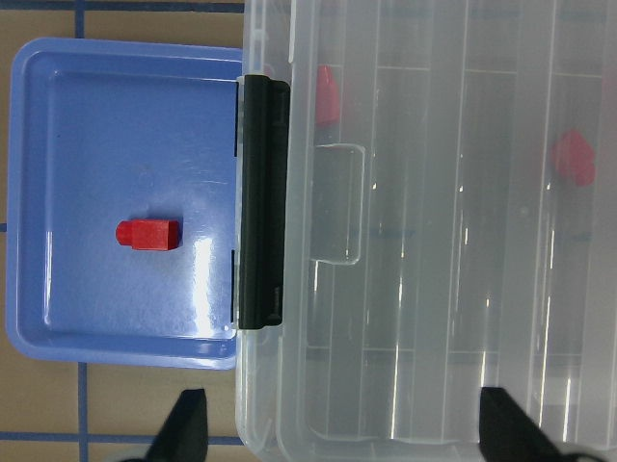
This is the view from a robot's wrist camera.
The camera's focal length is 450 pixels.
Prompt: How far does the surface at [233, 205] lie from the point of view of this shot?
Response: About 0.484 m.

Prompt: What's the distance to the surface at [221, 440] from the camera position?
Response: The depth is 0.498 m.

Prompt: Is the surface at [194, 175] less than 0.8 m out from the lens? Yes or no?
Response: Yes.

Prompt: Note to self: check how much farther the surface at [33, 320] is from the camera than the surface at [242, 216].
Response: Depth difference is 0.165 m.

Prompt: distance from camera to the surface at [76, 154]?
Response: I'd estimate 0.482 m.

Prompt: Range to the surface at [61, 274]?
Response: Roughly 0.487 m from the viewpoint.

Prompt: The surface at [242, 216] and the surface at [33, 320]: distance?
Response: Just about 0.319 m.

